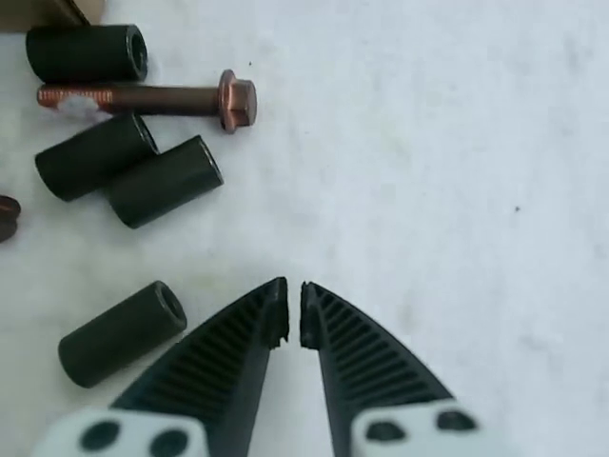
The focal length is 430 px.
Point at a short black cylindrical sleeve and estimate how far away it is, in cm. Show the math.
Position in the image: (122, 333)
Edges: (106, 311), (136, 359)
Size in the image = sqrt((136 - 106)**2 + (359 - 311)**2) = 57 px
Actual size ~ 1.7 cm
Depth = focal length * actual size / size in the image = 430 * 1.7 / 57 = 12.8 cm
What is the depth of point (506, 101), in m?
0.160
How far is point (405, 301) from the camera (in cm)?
14.8
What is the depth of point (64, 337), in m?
0.134
